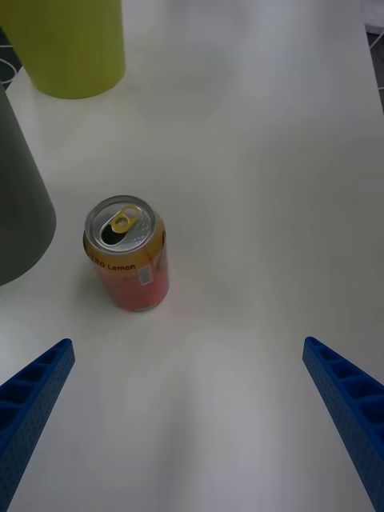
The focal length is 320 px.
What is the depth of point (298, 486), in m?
0.267
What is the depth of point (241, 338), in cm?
32.6
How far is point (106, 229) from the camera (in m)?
0.241
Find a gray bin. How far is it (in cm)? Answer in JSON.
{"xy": [20, 216], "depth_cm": 30.4}
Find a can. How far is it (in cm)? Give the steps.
Pixel: (129, 263)
Opposite edges: (88, 256), (165, 251)
Size in the image = sqrt((165 - 88)^2 + (256 - 251)^2) = 77 px
Physical size ≈ 6.2 cm
Distance = focal length * physical size / size in the image = 320 * 6.2 / 77 = 25.8 cm
